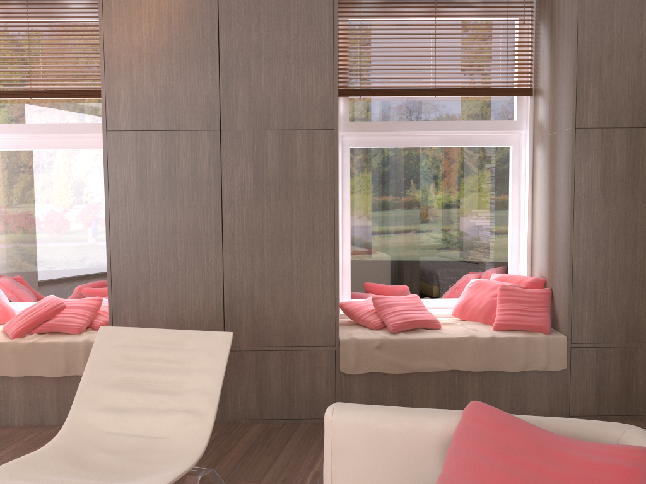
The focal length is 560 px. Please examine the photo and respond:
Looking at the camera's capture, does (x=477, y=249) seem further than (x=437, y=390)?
Yes

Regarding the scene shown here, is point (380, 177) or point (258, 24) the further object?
point (380, 177)

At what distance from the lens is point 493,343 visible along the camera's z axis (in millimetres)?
3434

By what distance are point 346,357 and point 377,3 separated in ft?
7.92

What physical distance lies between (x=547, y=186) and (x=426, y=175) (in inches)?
32.6

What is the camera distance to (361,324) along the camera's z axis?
12.2 ft

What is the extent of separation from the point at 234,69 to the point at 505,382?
252 centimetres

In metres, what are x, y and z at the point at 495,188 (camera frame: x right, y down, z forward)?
(1.27, -0.40, 4.11)

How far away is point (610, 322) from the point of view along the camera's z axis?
136 inches

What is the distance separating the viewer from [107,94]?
333 centimetres

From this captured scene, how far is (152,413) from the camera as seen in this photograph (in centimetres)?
249

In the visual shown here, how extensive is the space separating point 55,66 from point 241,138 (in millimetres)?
1576

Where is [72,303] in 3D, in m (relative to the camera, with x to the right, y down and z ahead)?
(-1.69, 0.42, 3.78)

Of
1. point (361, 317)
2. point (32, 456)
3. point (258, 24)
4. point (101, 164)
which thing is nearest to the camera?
point (32, 456)

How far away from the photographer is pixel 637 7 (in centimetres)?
333

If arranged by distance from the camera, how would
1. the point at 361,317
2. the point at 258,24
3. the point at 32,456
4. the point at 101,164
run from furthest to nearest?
1. the point at 101,164
2. the point at 361,317
3. the point at 258,24
4. the point at 32,456

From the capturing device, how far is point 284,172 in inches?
133

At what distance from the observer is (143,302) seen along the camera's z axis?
341 centimetres

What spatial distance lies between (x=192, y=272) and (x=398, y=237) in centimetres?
154

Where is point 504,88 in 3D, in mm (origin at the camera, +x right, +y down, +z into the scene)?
(1269, -1075, 3915)

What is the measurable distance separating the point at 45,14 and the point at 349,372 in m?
3.23

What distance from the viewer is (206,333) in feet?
8.58

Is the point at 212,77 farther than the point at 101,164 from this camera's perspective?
No
